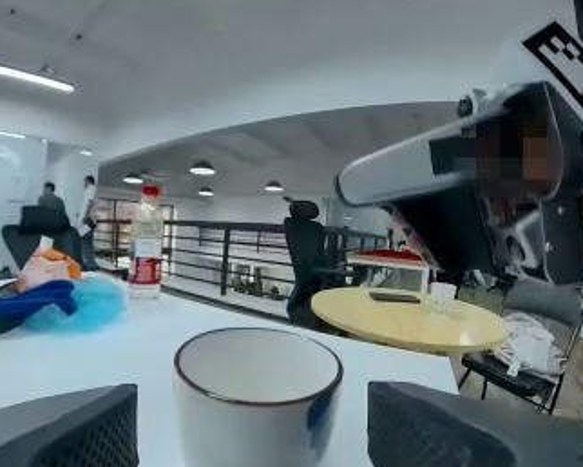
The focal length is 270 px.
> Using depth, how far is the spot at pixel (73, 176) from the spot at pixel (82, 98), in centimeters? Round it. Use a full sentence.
Between the spot at pixel (73, 176) and the spot at pixel (82, 98), the distance is 146 centimeters.
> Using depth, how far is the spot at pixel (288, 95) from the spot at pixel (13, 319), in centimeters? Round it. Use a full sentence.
Between the spot at pixel (288, 95) and the spot at pixel (13, 319), the distance is 299 centimeters.
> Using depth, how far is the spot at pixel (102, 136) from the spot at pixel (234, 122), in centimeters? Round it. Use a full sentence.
Between the spot at pixel (102, 136) and the spot at pixel (234, 122), the distance is 320 centimeters.
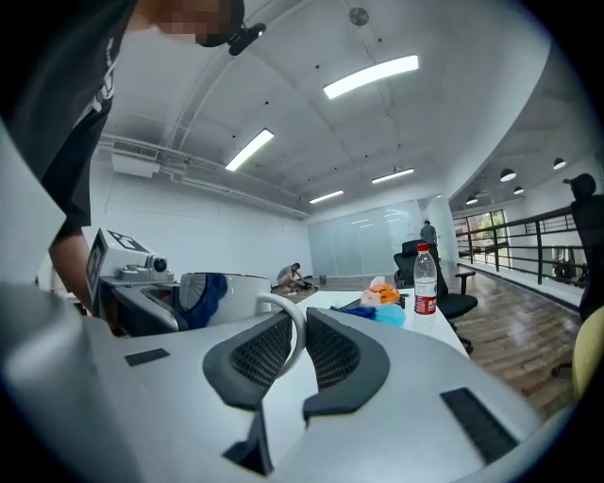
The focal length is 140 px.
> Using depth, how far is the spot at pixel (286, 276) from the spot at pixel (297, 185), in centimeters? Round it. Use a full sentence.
Between the spot at pixel (286, 276) and the spot at pixel (297, 185), the distance is 333 centimeters.
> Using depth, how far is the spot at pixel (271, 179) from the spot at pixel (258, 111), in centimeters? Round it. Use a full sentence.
Between the spot at pixel (271, 179) and the spot at pixel (258, 111), the distance is 250 centimeters.
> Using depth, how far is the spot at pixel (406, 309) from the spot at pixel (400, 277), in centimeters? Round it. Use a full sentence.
Between the spot at pixel (406, 309) and the spot at pixel (400, 277), the distance is 295 centimeters.
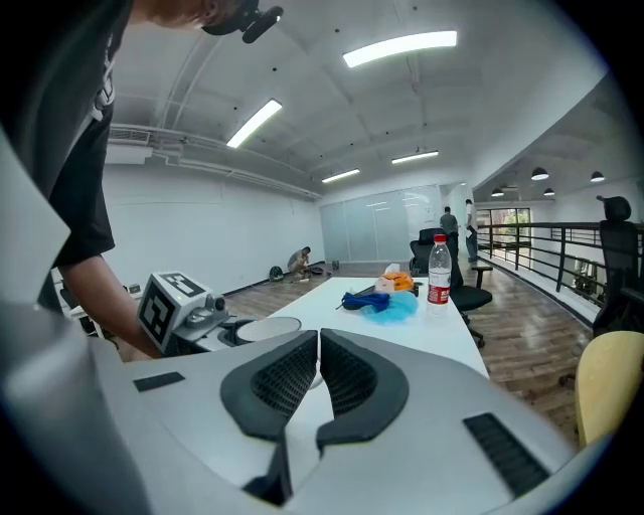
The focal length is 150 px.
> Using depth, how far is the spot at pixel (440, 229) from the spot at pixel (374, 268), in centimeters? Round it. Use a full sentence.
Between the spot at pixel (440, 229) and the spot at pixel (374, 268), the distance is 300 centimeters.
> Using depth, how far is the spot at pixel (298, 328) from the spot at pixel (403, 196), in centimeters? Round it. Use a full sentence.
Between the spot at pixel (298, 328) and the spot at pixel (403, 196), the distance is 525 centimeters.
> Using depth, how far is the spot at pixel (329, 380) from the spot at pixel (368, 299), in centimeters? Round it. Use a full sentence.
Between the spot at pixel (329, 380) and the spot at pixel (368, 299), the distance is 40 centimeters.
